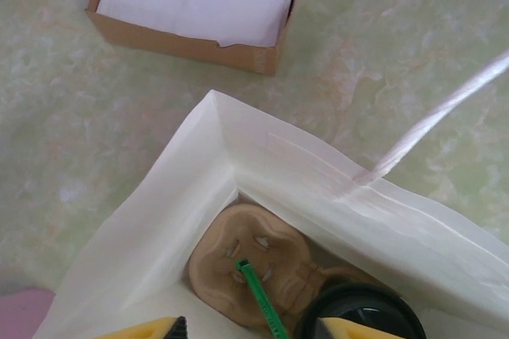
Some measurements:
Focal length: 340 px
Input: Because of the lidded cup @ (363, 306), which side of the frame is the risky lane, right or left?
Output: right
Input: Copying the photo's arrangement of the lidded cup @ (363, 306) and the pulp cup carrier @ (220, 267) onto a shelf, which side would the pulp cup carrier @ (220, 267) occupy, left or right?
Output: left
Input: Assuming the lidded cup @ (363, 306) and the pulp cup carrier @ (220, 267) were identical in real size, which would cover fewer pixels, the pulp cup carrier @ (220, 267) or the lidded cup @ (363, 306)?
Output: the pulp cup carrier
Input: Would the lidded cup @ (363, 306) need a longer hook than the pulp cup carrier @ (220, 267) to pull it in to the camera?
Output: no
